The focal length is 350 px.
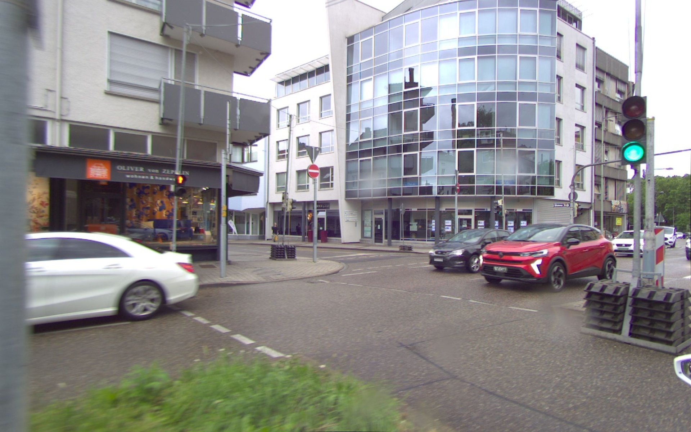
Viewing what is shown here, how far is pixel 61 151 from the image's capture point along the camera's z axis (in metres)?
8.46

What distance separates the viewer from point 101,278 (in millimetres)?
5301

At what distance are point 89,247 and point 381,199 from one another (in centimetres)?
2344

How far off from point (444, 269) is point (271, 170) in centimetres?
2596

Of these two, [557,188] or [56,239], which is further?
[557,188]

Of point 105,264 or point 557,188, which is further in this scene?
point 557,188

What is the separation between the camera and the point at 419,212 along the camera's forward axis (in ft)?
91.8

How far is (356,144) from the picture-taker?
91.9 ft

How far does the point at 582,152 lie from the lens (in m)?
28.4

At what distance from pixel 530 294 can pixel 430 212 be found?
21.4 meters

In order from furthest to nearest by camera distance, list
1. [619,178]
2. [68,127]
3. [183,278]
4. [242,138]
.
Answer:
1. [619,178]
2. [242,138]
3. [68,127]
4. [183,278]

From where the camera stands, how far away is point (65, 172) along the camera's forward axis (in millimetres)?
8712

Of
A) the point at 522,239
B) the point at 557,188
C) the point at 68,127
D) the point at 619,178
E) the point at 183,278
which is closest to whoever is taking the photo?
the point at 183,278

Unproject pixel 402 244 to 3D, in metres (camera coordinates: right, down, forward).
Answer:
(3.58, 1.63, 23.41)

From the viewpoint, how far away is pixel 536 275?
8132 mm

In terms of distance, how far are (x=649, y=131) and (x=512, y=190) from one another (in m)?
18.7

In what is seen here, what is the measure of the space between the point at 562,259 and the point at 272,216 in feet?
99.3

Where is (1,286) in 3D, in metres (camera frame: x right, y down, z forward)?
(-4.50, 0.84, 4.60)

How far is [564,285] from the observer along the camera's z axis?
8.35m

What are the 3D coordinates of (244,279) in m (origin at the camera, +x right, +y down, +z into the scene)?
(-2.92, 1.66, 10.01)

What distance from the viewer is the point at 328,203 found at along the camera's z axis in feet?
101

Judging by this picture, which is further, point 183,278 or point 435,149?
point 435,149

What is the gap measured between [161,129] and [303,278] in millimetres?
6808
